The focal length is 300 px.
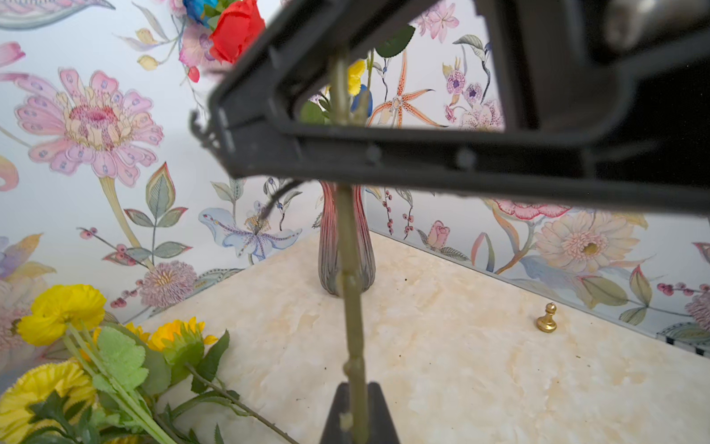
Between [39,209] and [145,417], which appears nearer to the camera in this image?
[145,417]

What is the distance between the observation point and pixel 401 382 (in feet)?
1.226

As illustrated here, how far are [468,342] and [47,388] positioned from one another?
0.473 metres

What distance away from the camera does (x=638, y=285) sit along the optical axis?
470 millimetres

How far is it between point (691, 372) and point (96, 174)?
82.1 cm

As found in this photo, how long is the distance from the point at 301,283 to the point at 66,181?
0.361 metres

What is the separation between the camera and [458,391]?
0.357 metres

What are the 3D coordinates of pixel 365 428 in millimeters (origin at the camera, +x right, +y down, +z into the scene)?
(3, 48, 73)

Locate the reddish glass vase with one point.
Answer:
(330,247)

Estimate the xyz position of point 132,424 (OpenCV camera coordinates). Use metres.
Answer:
(-0.204, 0.175, 0.276)

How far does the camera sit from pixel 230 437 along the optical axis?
32.6 centimetres

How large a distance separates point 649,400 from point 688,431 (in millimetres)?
36

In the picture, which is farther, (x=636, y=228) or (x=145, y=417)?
(x=636, y=228)

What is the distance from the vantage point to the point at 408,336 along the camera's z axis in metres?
0.437

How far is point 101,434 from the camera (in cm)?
27.4

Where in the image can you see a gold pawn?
(547, 318)

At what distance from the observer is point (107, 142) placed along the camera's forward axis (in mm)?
435

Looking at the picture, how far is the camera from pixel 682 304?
17.31 inches

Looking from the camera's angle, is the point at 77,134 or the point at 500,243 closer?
the point at 77,134
